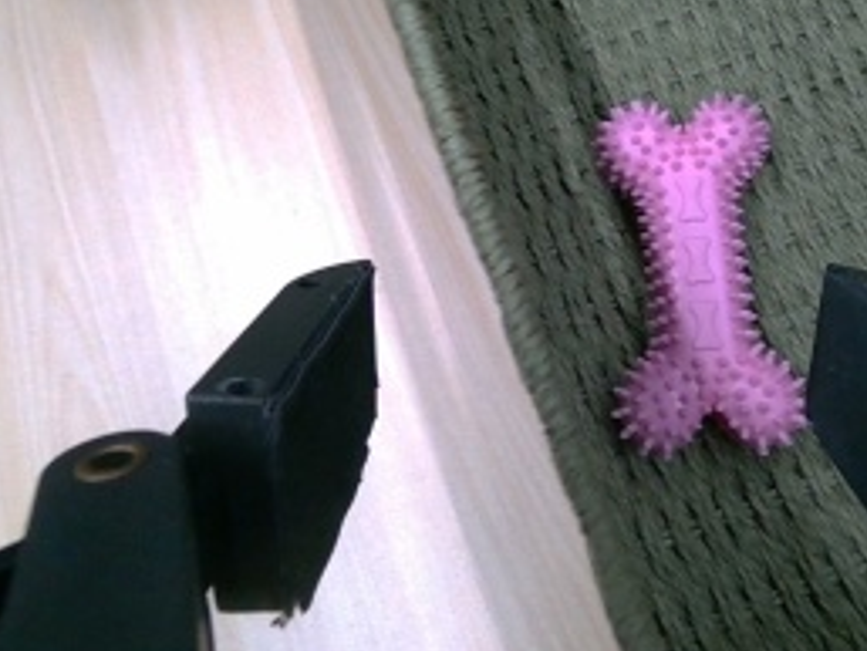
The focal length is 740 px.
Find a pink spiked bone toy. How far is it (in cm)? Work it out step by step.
Pixel: (710, 369)
Edge pixels: (694, 119), (709, 412)
Apparent size = sqrt((709 - 694)^2 + (412 - 119)^2) = 293 px
True size: about 9.4 cm
Distance from the camera = focal length * true size / apparent size = 740 * 9.4 / 293 = 23.7 cm
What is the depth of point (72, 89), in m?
0.309
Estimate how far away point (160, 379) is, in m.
0.272
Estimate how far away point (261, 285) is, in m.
0.278
